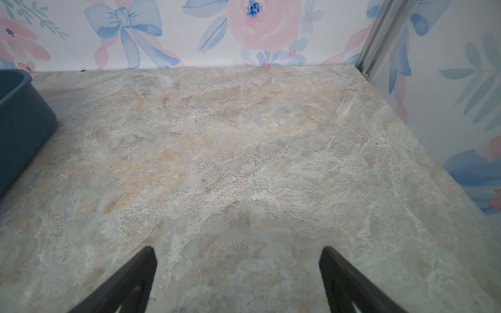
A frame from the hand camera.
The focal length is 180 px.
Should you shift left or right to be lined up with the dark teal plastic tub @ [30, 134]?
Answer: The answer is left.
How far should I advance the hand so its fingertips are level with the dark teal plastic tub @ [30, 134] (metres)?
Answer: Around 0.14 metres forward.
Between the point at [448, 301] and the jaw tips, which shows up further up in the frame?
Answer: The jaw tips are further up in the frame.
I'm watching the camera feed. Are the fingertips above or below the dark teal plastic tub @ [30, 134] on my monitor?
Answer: In the picture, the fingertips are below the dark teal plastic tub @ [30, 134].
